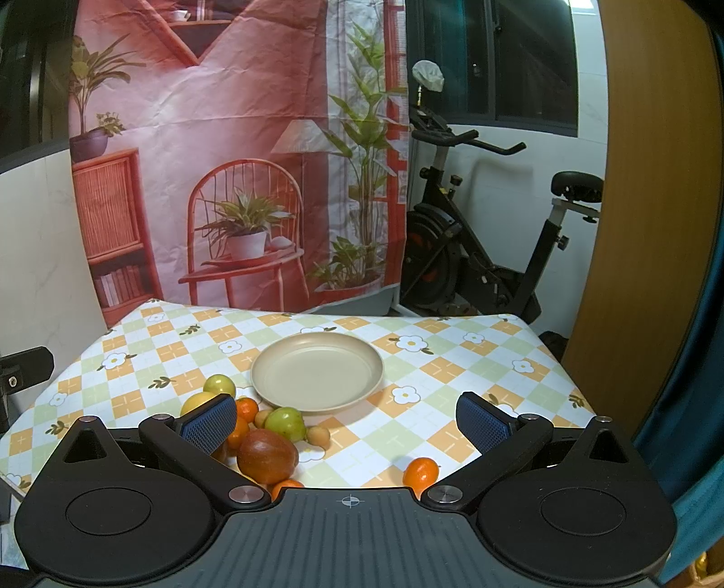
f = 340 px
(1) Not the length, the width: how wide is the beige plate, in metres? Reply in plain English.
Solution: Just about 0.194m.
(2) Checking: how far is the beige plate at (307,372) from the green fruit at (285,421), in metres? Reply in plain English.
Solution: About 0.143m, straight-line.
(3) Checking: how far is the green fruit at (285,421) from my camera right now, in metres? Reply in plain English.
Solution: The depth is 0.370m.
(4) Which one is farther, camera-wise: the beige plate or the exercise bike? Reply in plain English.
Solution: The exercise bike is the more distant one.
